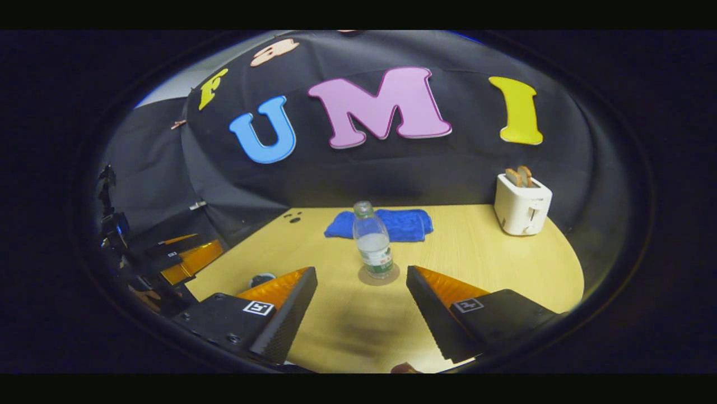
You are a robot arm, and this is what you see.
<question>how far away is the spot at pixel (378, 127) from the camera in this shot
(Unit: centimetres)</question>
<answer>53.7 centimetres.</answer>
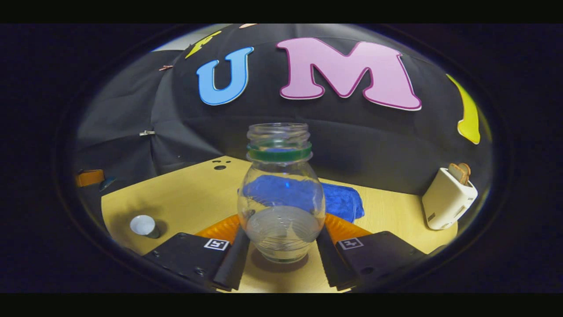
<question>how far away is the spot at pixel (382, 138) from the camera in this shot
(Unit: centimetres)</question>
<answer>36.8 centimetres.</answer>
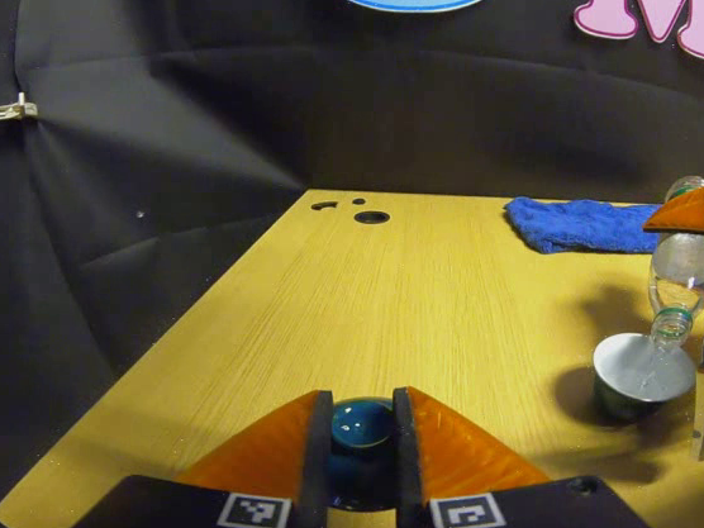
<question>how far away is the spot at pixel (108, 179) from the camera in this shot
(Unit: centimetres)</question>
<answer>55.4 centimetres.</answer>
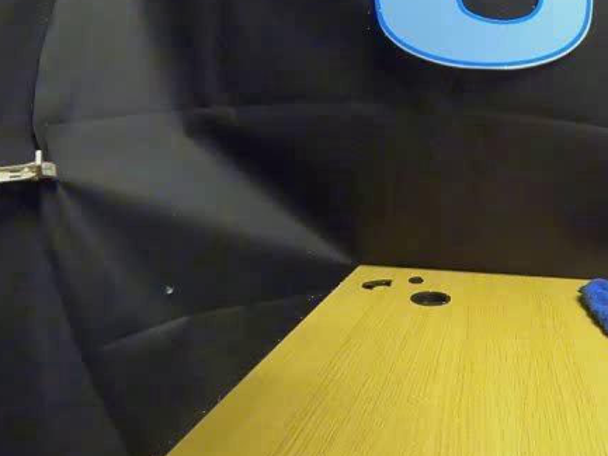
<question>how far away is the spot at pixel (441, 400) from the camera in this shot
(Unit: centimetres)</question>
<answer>33.3 centimetres.</answer>
